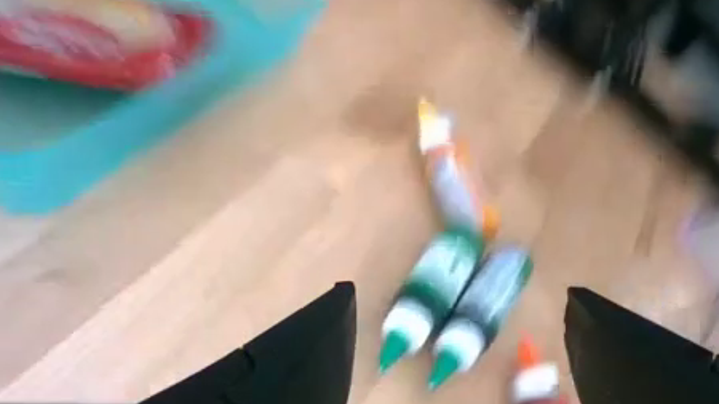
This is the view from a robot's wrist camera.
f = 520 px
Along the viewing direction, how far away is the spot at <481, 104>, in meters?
around 0.49 meters
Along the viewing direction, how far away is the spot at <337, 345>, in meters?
around 0.09 meters
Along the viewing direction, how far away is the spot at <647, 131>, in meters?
around 0.59 meters
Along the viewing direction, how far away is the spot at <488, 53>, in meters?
around 0.54 meters
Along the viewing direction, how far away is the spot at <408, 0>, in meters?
around 0.53 meters
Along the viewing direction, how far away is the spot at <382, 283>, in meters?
around 0.34 meters
